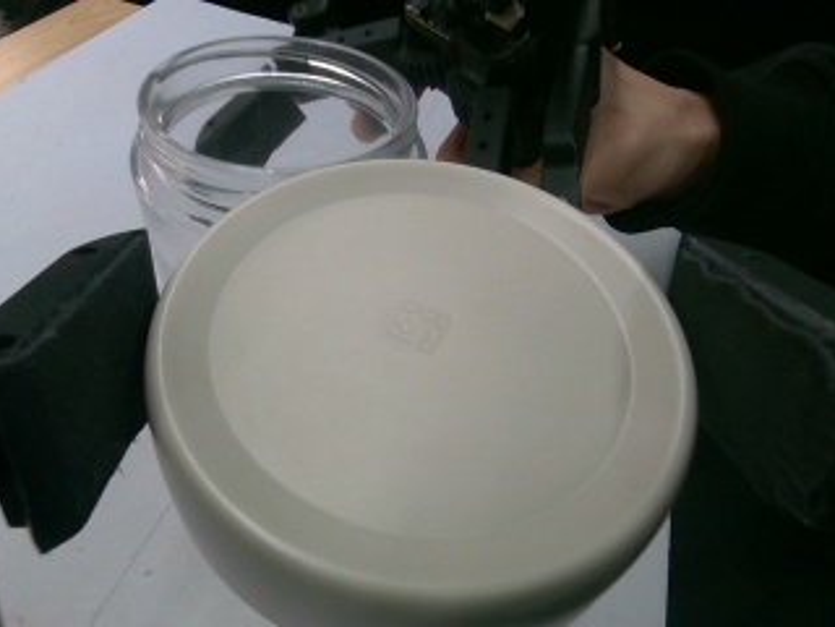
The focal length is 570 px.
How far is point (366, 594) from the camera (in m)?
0.060
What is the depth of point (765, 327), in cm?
7.3
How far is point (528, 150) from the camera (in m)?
0.177
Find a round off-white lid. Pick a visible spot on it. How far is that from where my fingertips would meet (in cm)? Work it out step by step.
Where the fingertips would meet: at (401, 289), depth ≈ 10.8 cm
Round off-white lid: at (424, 387), depth ≈ 7.7 cm
Ahead = object depth - fingertip depth = 7.7 - 10.8 = -3.1 cm
Right of the fingertips ≈ 0.2 cm
Down from the fingertips ≈ 1.5 cm
Straight-line distance = sqrt(ahead^2 + right^2 + down^2) = sqrt((-3.1)^2 + 0.2^2 + 1.5^2) = 3.4 cm
